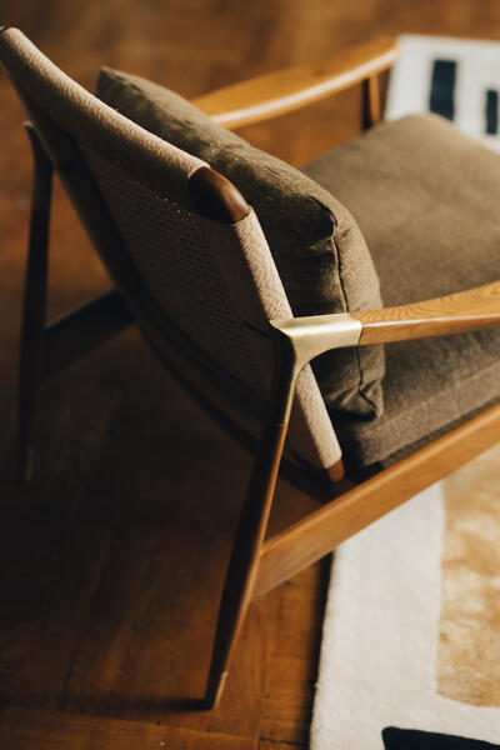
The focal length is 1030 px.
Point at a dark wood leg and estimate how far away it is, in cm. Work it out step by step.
Location: (251, 533)
Opposite edges: (209, 708), (286, 358)
Apparent span = √((286 − 209)² + (708 − 358)²) = 358 px
Physical span ≈ 46.6 cm
Depth = focal length × physical span / apparent span = 1030 × 46.6 / 358 = 134.1 cm
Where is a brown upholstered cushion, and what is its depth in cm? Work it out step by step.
Location: (286, 226)
Opposite edges: (109, 69), (381, 409)
Apparent span = √((381 − 109)² + (409 − 69)²) = 435 px
Physical span ≈ 52.5 cm
Depth = focal length × physical span / apparent span = 1030 × 52.5 / 435 = 124.3 cm
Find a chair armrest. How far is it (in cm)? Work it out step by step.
Location: (298, 85)
Opposite edges: (208, 113), (395, 50)
Apparent span = √((395 − 208)² + (113 − 50)²) = 197 px
Physical span ≈ 34.8 cm
Depth = focal length × physical span / apparent span = 1030 × 34.8 / 197 = 181.9 cm
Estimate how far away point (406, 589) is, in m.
1.661
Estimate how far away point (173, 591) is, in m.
1.690
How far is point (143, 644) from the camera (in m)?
1.619
